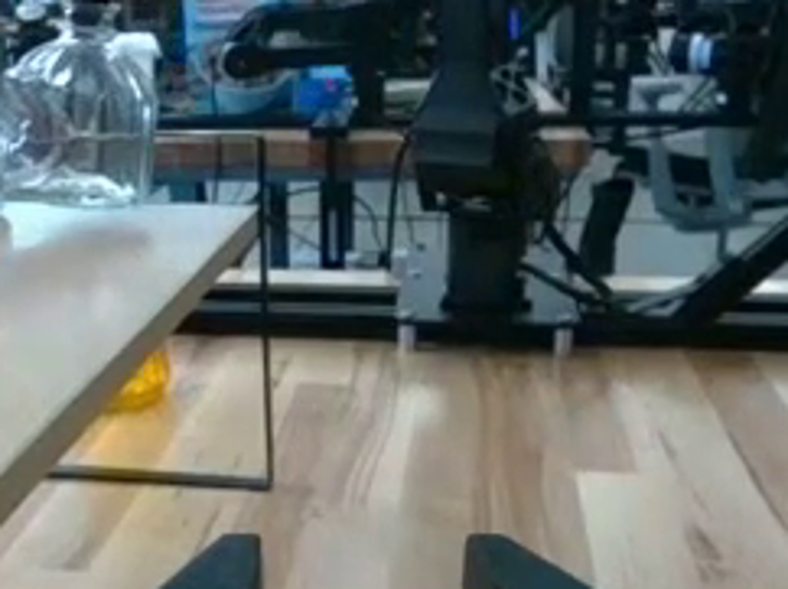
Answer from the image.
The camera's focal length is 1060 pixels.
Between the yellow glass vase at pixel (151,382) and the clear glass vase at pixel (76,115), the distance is 259 mm.
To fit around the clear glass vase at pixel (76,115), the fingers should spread 65 mm.
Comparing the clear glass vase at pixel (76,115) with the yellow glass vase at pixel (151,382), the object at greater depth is the yellow glass vase.
